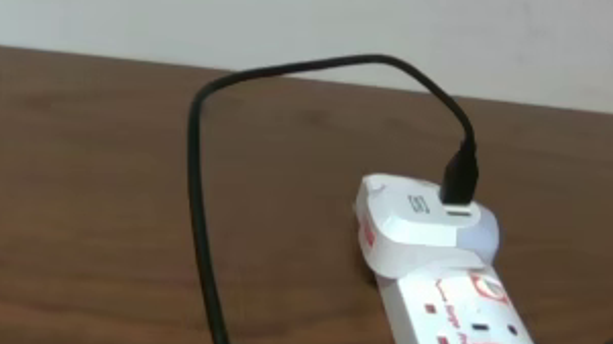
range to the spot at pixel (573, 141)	59.4 cm
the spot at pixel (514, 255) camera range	43.2 cm
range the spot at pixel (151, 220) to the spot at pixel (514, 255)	22.9 cm
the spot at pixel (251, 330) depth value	33.1 cm
